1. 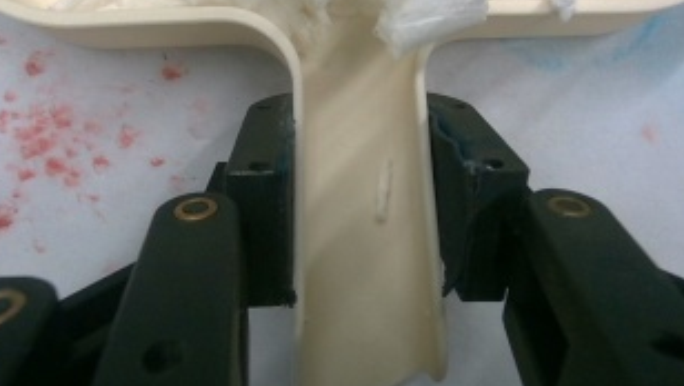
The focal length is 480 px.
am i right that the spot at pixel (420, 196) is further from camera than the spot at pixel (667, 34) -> No.
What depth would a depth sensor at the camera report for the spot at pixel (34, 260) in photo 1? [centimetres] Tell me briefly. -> Around 10.7 centimeters.
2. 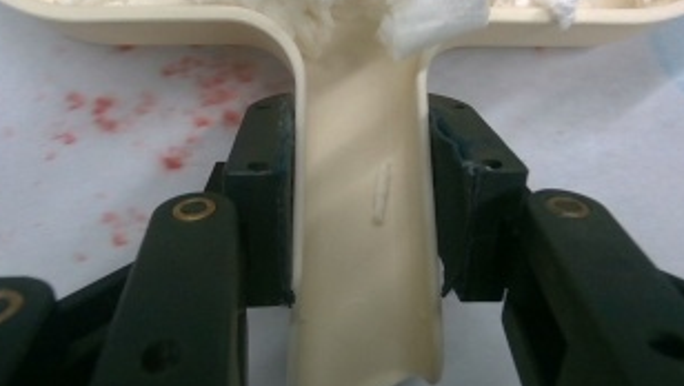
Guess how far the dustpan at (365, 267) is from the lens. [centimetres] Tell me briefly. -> Somewhere near 9.0 centimeters.
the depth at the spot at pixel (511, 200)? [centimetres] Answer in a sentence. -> It's about 6.7 centimeters away.
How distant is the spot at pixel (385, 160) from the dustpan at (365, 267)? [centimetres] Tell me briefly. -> Straight line: 2.0 centimeters.
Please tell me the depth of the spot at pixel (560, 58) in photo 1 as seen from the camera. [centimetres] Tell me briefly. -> About 11.4 centimeters from the camera.
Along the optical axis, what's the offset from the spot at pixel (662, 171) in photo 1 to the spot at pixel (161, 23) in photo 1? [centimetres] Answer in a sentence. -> That's about -3.4 centimeters.
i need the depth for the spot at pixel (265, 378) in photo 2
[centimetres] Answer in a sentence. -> I'd estimate 10.5 centimeters.
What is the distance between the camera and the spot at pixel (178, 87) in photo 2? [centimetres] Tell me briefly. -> Estimated at 11.1 centimeters.
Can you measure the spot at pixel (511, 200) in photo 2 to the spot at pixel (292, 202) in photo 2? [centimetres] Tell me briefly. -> 3.2 centimeters
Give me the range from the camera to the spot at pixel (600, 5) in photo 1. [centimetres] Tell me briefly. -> Estimated at 8.4 centimeters.
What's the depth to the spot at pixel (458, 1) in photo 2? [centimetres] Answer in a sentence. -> Its depth is about 7.6 centimeters.
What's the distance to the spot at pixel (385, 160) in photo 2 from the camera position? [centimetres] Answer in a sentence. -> That's 9.1 centimeters.
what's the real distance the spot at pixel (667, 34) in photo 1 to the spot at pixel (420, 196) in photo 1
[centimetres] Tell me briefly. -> Around 8.2 centimeters, point to point.
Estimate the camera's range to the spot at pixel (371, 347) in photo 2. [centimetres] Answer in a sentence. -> I'd estimate 8.7 centimeters.
